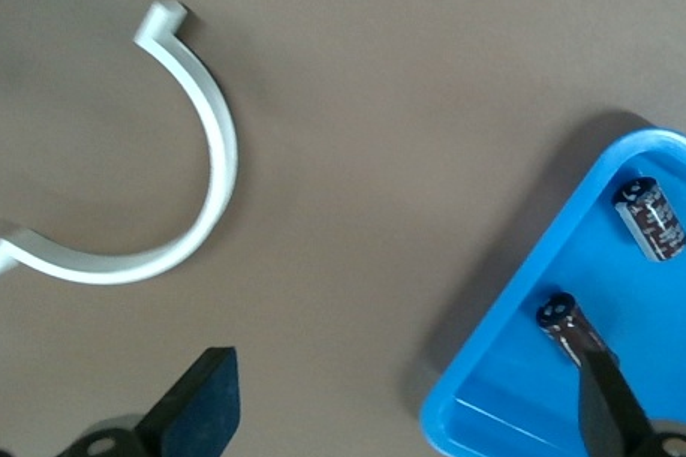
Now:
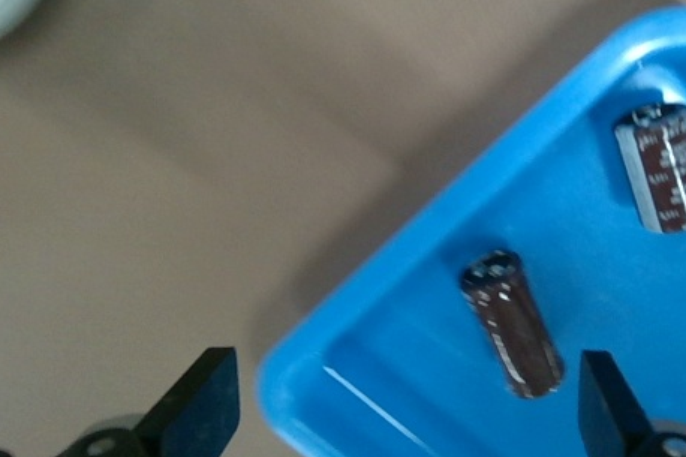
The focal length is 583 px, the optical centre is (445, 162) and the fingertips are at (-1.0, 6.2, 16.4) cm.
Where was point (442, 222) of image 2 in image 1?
[523, 290]
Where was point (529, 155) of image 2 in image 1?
[568, 233]
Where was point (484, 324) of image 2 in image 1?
[561, 346]
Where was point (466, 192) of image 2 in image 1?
[534, 269]
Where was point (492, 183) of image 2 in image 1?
[548, 256]
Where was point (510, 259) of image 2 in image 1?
[566, 299]
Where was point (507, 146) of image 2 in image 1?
[552, 232]
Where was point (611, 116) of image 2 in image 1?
[610, 195]
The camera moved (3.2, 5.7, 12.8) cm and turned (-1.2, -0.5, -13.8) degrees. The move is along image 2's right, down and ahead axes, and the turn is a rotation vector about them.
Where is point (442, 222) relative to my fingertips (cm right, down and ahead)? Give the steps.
In image 1: (523, 290)
Lens distortion: small
Without the rotation = (523, 290) rotated by (1.2, 0.5, 13.8) degrees = (497, 293)
Disparity in y = 293 − 222 = 71 px
Pixels from centre = 293 − 162 = 131 px
Depth = (focal length × move down − pixels from centre × move ahead) / disparity = (583 × 5.7 − 131 × 12.8) / 71 = (3323.1 − 1676.8) / 71 = 1646.3 / 71 = 23.2 cm
Right of the camera = (x − centre x) × depth / focal length = (442 − 445) × 23.2 / 583 = -0.1 cm
Down from the camera = (y − centre y) × depth / focal length = (222 − 162) × 23.2 / 583 = 2.4 cm
From the fingertips = (right, down, depth) − fingertips = (-0.1, 2.4, 23.2) − (-1.0, 6.2, 16.4) = (0.9, -3.8, 6.8) cm
Between the fingers? no
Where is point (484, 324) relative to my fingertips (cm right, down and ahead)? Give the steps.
In image 1: (561, 346)
Lens distortion: small
Without the rotation = (561, 346) rotated by (1.2, 0.5, 13.8) degrees = (520, 356)
Disparity in x = 520 − 484 = 36 px
Pixels from centre = 520 − 445 = 75 px
Depth = (focal length × move right − pixels from centre × move ahead) / disparity = (583 × 3.2 − 75 × 12.8) / 36 = (1865.6 − 960) / 36 = 905.6 / 36 = 25.2 cm
Right of the camera = (x − centre x) × depth / focal length = (484 − 445) × 25.2 / 583 = 1.7 cm
Down from the camera = (y − centre y) × depth / focal length = (324 − 162) × 25.2 / 583 = 7.0 cm
From the fingertips = (right, down, depth) − fingertips = (1.7, 7.0, 25.2) − (-1.0, 6.2, 16.4) = (2.7, 0.8, 8.8) cm
Between the fingers? no
